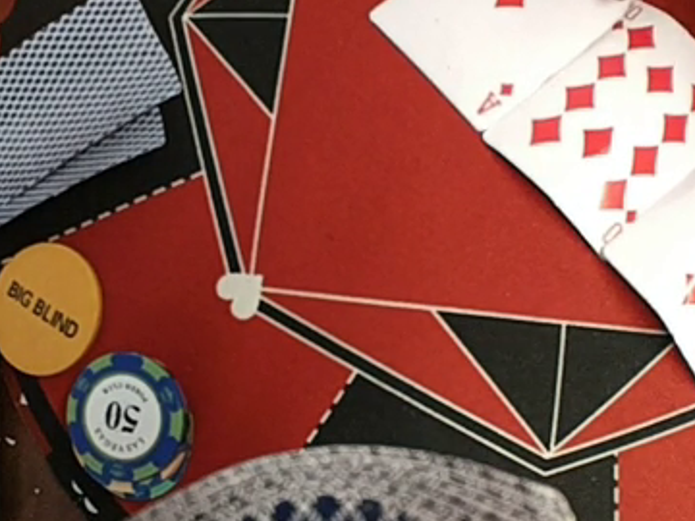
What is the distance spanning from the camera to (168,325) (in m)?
0.212

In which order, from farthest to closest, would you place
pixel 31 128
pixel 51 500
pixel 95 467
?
pixel 31 128
pixel 51 500
pixel 95 467

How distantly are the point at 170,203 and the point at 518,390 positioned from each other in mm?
132

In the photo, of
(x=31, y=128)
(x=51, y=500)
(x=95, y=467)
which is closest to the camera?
(x=95, y=467)

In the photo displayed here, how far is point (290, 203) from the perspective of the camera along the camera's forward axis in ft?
0.705

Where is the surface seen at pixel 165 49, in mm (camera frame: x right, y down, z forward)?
(-69, -81, 232)

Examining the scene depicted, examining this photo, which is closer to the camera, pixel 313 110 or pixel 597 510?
pixel 597 510

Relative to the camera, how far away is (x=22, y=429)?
21.4cm

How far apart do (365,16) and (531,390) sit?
0.142m

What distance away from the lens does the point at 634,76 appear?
0.205 metres

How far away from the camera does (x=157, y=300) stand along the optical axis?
0.214 m

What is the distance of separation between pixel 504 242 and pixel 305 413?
84 millimetres

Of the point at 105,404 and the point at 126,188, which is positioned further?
the point at 126,188

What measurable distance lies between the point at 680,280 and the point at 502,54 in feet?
0.316

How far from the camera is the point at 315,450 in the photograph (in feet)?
0.653

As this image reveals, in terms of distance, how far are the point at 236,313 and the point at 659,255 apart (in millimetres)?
138

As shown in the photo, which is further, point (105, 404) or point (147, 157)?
point (147, 157)

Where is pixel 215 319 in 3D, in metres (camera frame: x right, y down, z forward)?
(-0.044, 0.019, 0.211)

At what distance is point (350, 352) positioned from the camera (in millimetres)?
203

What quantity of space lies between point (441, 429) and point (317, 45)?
5.46 inches

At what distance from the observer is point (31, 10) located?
0.806ft

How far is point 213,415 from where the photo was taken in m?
0.205

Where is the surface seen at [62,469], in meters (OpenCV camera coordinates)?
(-0.101, 0.074, 0.207)
